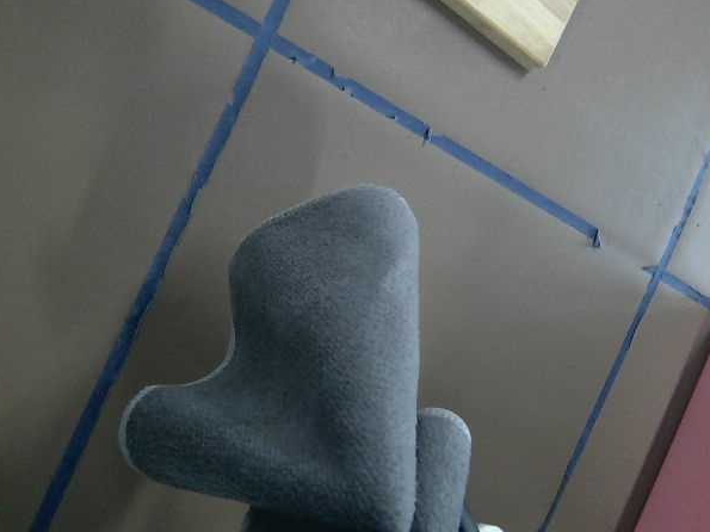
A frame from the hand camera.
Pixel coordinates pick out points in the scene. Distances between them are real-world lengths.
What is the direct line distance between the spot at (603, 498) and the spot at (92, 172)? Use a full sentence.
The 3D distance between the spot at (603, 498) and the spot at (92, 172) comes to 0.510 m.

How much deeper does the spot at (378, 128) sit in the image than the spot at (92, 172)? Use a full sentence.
Behind the spot at (92, 172), at a greater camera distance, sits the spot at (378, 128), by 0.060 m.

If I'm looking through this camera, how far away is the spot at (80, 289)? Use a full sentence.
Seen from the camera, the spot at (80, 289) lies at a depth of 0.322 m.

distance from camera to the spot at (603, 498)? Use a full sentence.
The spot at (603, 498) sits 0.518 m from the camera.

